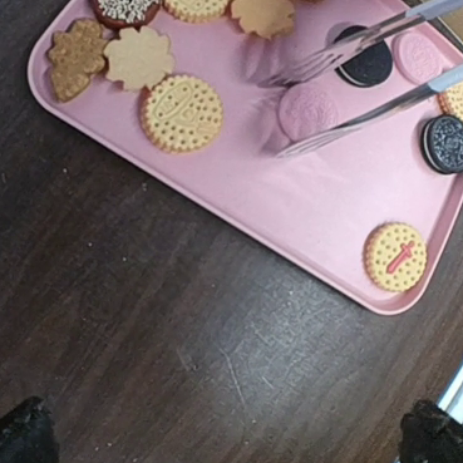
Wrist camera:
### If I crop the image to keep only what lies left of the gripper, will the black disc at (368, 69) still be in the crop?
No.

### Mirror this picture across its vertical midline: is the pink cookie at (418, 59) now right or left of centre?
Left.

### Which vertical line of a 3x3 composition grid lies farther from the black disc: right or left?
Left.

